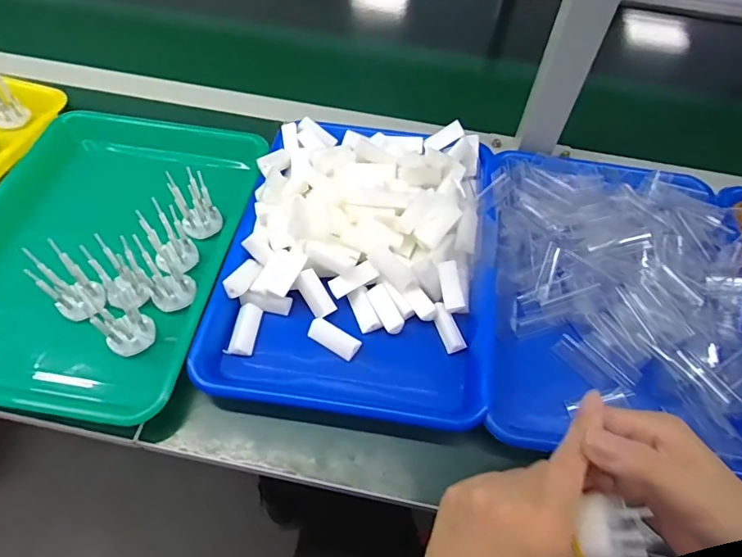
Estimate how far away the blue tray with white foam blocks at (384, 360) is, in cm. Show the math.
Edges: (211, 294), (489, 362)
Physical size ~ 27.7 cm
Size in pixels = sqrt((489 - 211)**2 + (362 - 294)**2) = 286 px
Focal length ~ 480 px
Depth = focal length * physical size / size in pixels = 480 * 27.7 / 286 = 46.5 cm
